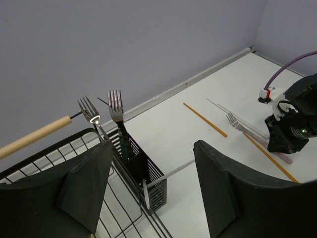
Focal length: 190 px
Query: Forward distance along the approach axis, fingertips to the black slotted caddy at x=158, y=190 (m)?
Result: approximately 0.040 m
